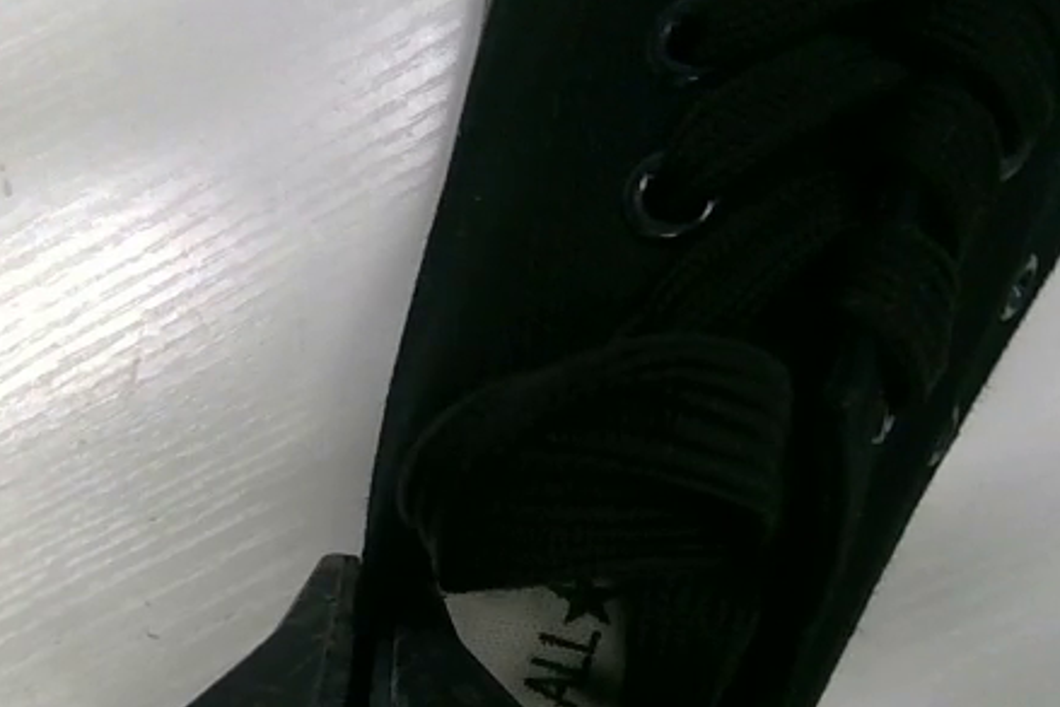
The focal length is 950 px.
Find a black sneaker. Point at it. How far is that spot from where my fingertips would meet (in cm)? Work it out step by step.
Where the fingertips would meet: pixel (377, 577), depth ≈ 14.9 cm
Black sneaker: pixel (790, 136), depth ≈ 13.0 cm
Ahead = object depth − fingertip depth = 13.0 − 14.9 = -1.9 cm
Right of the fingertips ≈ 5.8 cm
Down from the fingertips ≈ -6.3 cm
Distance = √(ahead² + right² + down²) = √((-1.9)² + 5.8² + (-6.3)²) = 8.8 cm
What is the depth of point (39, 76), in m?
0.148
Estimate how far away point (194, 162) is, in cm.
15.1
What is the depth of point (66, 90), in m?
0.148
